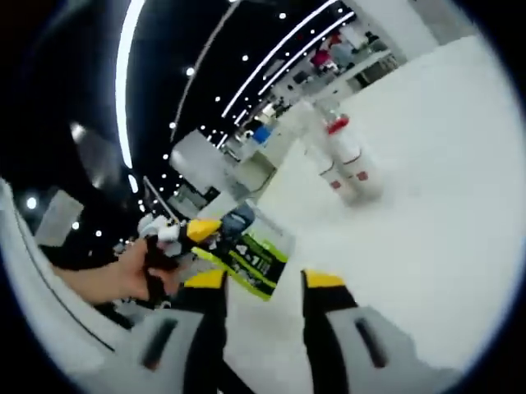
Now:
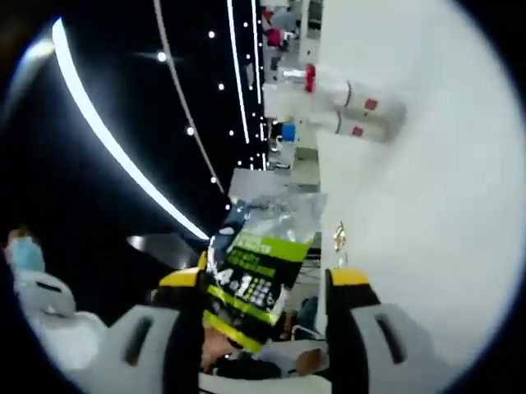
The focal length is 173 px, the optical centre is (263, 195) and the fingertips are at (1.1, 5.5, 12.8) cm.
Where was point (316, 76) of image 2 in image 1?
[344, 127]
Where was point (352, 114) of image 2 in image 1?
[342, 171]
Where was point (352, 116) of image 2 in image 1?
[340, 172]
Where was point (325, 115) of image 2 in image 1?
[324, 156]
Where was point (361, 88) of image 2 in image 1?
[365, 160]
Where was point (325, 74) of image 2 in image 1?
[352, 132]
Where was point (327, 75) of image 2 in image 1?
[352, 134]
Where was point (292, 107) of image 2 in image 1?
[304, 128]
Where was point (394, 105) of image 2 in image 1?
[377, 186]
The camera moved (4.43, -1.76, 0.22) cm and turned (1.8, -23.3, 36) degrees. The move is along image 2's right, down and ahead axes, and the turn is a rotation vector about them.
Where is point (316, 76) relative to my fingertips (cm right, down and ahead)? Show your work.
In image 1: (344, 127)
Lens distortion: too large to triangulate
Depth ≈ 16.5 cm
Right of the camera ≈ 6.4 cm
Down from the camera ≈ -14.3 cm
Offset = (right, down, depth) - fingertips = (6.4, -14.3, 16.5) - (1.1, 5.5, 12.8) = (5.3, -19.8, 3.7) cm
Would closing now pinch that exact spot? no
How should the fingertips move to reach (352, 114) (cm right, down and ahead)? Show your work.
In image 1: (342, 171)
Lens distortion: too large to triangulate
Depth ≈ 18.1 cm
Right of the camera ≈ 11.2 cm
Down from the camera ≈ -10.3 cm
Offset = (right, down, depth) - fingertips = (11.2, -10.3, 18.1) - (1.1, 5.5, 12.8) = (10.1, -15.8, 5.3) cm
Would closing now pinch that exact spot? no
